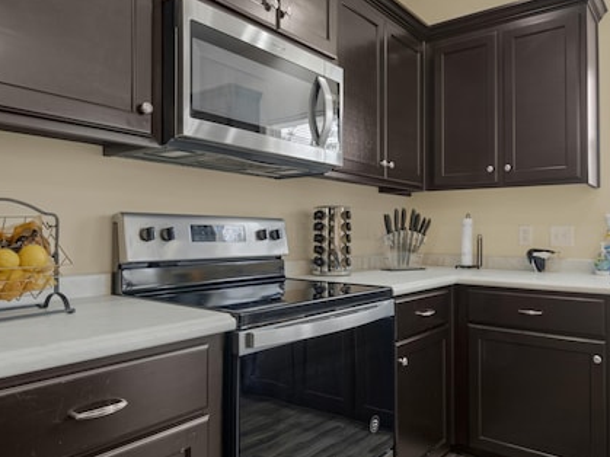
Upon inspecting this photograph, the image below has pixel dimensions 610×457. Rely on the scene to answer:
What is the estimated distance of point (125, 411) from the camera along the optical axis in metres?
1.09

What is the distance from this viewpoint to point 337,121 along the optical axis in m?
2.00

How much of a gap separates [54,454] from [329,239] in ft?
5.16

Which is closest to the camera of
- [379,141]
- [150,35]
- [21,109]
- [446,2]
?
[21,109]

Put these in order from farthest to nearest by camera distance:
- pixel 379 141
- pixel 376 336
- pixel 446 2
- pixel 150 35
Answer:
1. pixel 446 2
2. pixel 379 141
3. pixel 376 336
4. pixel 150 35

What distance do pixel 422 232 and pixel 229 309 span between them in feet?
5.63

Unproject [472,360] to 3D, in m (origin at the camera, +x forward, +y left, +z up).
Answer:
(2.28, -0.82, -0.64)

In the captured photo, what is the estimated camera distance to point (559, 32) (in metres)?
2.35

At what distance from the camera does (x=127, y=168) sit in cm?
181

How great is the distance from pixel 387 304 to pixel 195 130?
95 cm

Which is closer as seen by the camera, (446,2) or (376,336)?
(376,336)

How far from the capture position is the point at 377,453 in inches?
71.0

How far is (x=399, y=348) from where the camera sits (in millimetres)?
1971

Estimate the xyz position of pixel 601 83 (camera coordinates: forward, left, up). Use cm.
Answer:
(250, -164, 80)

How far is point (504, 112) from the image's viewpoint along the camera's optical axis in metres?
2.53

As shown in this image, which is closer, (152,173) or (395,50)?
(152,173)

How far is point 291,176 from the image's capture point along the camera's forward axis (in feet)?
7.46

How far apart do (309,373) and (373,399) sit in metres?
0.41

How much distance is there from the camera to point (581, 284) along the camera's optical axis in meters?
2.01

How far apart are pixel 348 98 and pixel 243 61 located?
0.73 m

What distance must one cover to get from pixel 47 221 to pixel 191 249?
47 centimetres

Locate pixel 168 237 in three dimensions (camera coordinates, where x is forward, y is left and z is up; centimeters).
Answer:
(180, 49, -3)

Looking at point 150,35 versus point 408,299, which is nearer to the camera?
point 150,35
